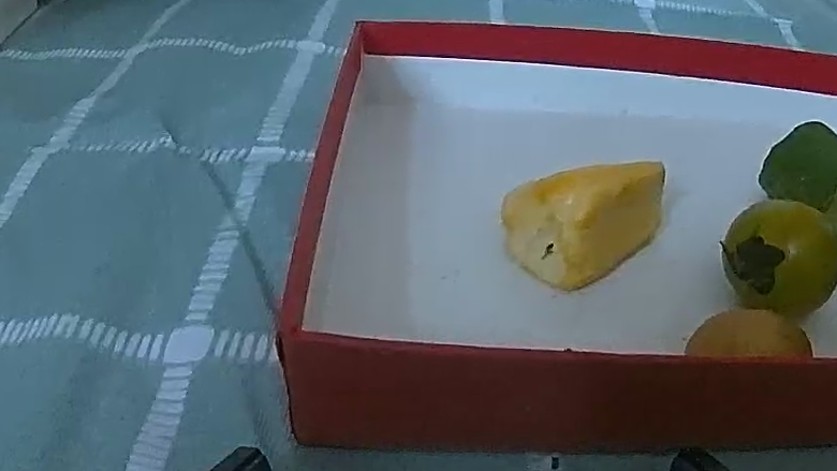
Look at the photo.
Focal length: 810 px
required jaw opening for the yellow chunk at pixel [572, 225] ... 3 centimeters
range to the yellow chunk at pixel [572, 225] ... 21 centimeters
closer to camera (the red tray vs the yellow-green fruit at pixel [780, 249]) ... The red tray
